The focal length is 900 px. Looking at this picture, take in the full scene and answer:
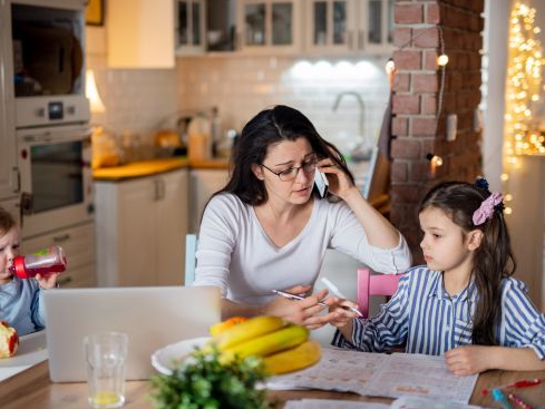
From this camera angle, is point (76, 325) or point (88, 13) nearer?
point (76, 325)

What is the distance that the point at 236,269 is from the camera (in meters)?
2.77

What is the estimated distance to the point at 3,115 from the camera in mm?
4250

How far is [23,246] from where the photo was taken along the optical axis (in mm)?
4473

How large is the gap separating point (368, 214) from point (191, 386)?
1440 millimetres

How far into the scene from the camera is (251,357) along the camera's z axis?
4.76ft

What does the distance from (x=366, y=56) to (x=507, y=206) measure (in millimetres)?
1673

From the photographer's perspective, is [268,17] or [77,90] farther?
[268,17]

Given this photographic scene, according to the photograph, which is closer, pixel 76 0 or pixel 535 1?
pixel 76 0

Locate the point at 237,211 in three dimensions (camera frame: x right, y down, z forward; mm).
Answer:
(-106, 21, 2763)

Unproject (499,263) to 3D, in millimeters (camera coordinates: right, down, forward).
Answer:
(610, 158, 2407)

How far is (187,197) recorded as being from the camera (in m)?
6.12

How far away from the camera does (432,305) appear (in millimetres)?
2468

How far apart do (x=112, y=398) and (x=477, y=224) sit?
3.60ft

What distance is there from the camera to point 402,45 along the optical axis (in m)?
3.75

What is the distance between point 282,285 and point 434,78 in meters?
1.37

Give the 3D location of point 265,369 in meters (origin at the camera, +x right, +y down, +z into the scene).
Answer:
(-0.01, 0.27, 1.44)

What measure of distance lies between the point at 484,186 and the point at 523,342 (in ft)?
1.63

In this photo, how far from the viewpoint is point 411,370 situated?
2.07m

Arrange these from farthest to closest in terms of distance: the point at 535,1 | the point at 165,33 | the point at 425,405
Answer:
the point at 535,1, the point at 165,33, the point at 425,405

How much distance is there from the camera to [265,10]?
633 cm

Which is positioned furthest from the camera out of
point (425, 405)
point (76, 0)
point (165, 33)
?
point (165, 33)

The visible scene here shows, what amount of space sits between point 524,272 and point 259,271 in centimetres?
317
